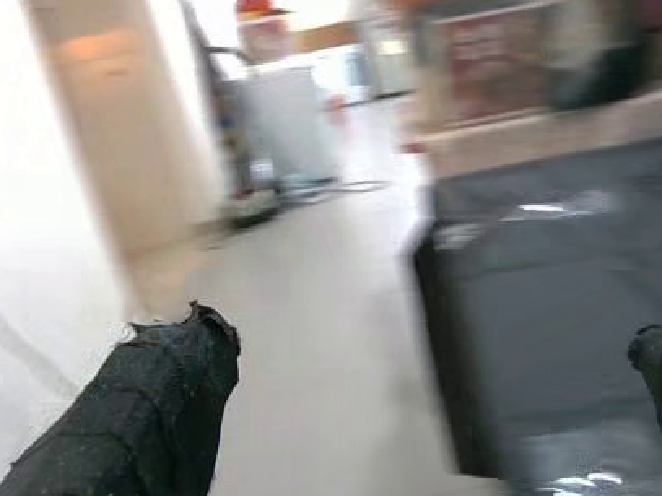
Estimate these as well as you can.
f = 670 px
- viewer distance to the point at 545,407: 37.1 cm
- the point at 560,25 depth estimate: 111.0 cm
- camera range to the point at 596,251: 54.4 cm
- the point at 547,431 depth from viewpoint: 35.1 cm
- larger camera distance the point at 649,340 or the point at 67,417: The point at 649,340
